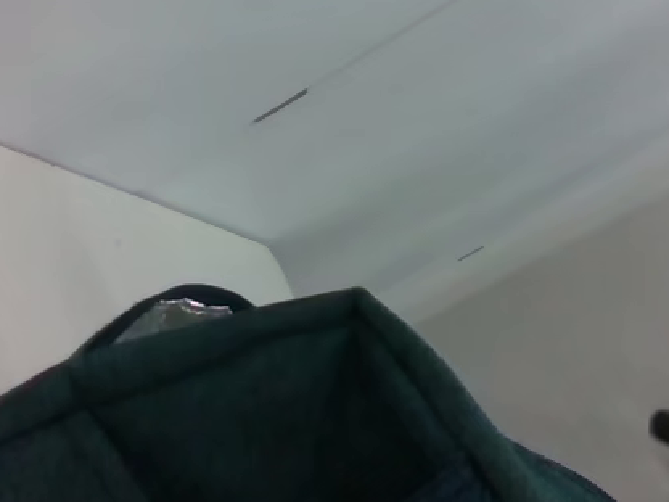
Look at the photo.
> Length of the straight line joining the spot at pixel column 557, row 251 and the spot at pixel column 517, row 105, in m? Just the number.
0.690
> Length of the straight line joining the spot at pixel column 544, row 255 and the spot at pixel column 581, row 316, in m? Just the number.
0.108
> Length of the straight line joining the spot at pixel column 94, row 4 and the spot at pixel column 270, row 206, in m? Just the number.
0.374
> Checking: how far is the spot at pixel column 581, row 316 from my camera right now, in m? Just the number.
1.485
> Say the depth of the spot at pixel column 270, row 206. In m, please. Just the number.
0.821
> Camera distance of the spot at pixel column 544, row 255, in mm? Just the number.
1480
